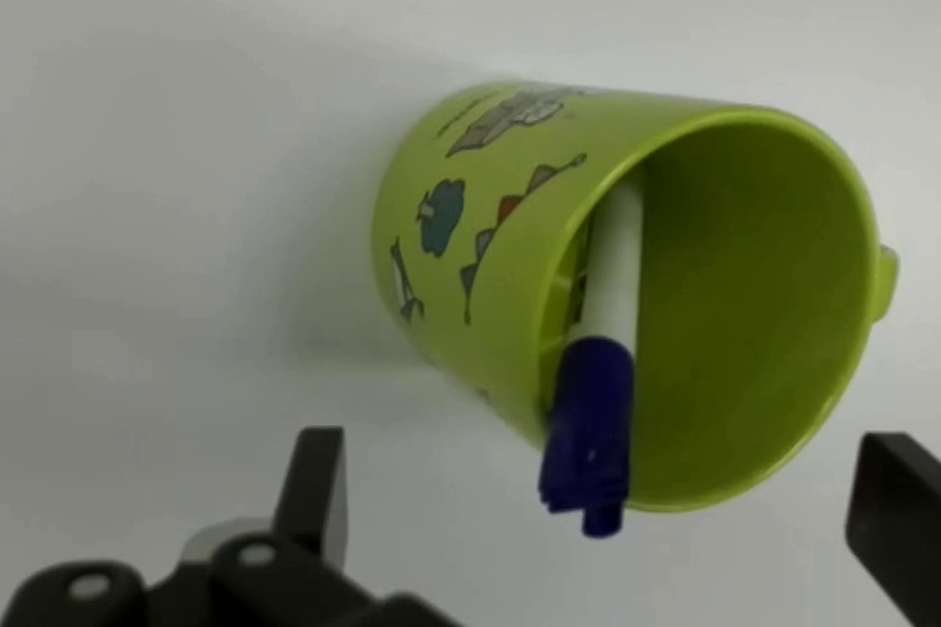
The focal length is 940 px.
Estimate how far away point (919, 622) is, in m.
0.14
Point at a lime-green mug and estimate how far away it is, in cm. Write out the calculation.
Location: (767, 267)
Edge pixels: (423, 120), (841, 394)
Span in pixels = √((841 − 423)² + (394 − 120)²) = 500 px
Real span ≈ 11.6 cm
Distance from the camera = focal length × real span / span in pixels = 940 × 11.6 / 500 = 21.8 cm
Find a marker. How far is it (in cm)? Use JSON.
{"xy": [585, 453], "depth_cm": 16.6}
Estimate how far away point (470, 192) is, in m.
0.20
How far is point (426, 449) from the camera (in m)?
0.28
